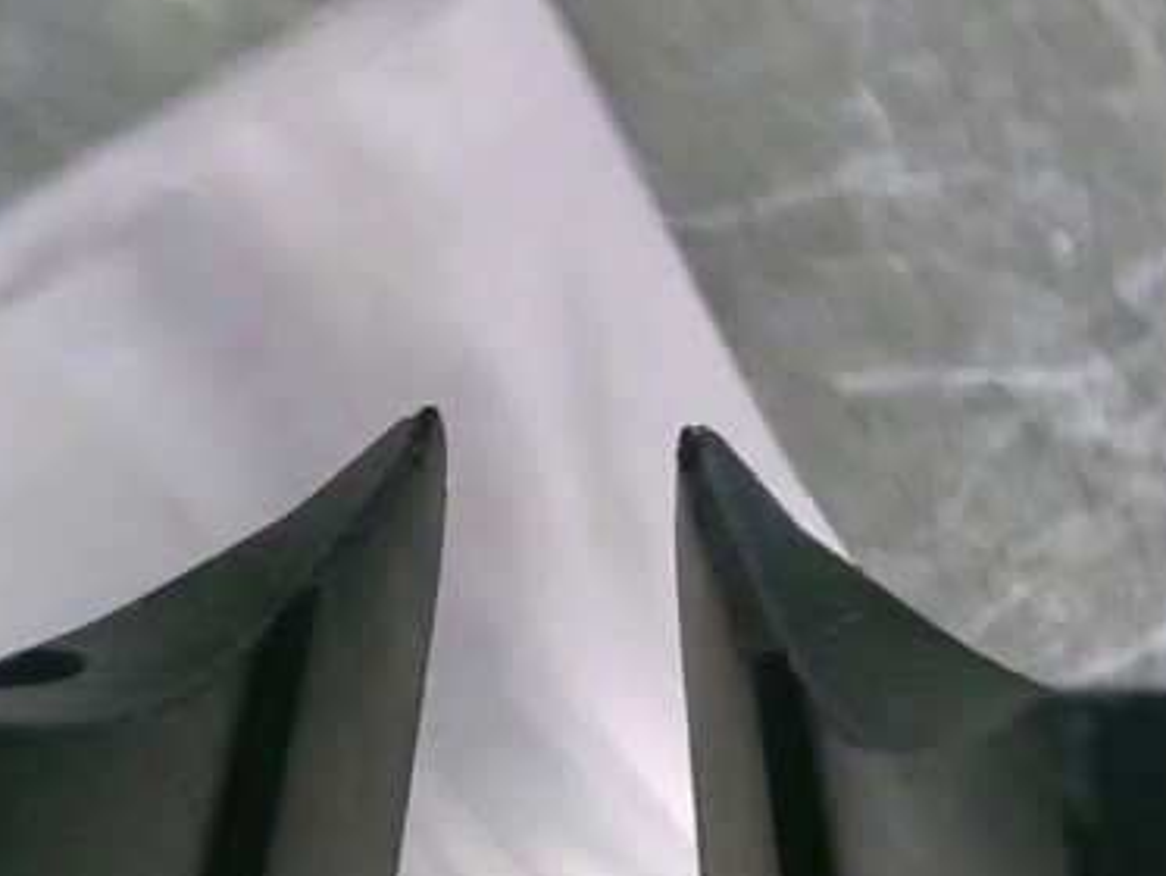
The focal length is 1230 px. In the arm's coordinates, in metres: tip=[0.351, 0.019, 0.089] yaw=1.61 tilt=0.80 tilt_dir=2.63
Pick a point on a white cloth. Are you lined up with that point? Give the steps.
White cloth: pixel (386, 220)
Going straight down, the gripper lands at: (369, 318)
Gap right in the picture ≈ 0.004 m
Gap up in the picture ≈ 0.018 m
Picture right, in the arm's axes = (cos(yaw), sin(yaw)) = (cos(1.61), sin(1.61)) = (-0.039, 0.999)
Picture up, in the arm's axes = (-sin(yaw), cos(yaw)) = (-0.999, -0.039)
Move = gap right * picture right + gap up * picture up = 0.004 * (-0.039, 0.999) + 0.018 * (-0.999, -0.039) = (-0.018, 0.003) m
New position = tip + move = (0.351, 0.019) + (-0.018, 0.003) = (0.333, 0.022) m
Length of the move = sqrt((-0.018)^2 + 0.003^2) = 0.018 m
Lined up (within 0.02 m)? 0.018 < 0.02, so yes
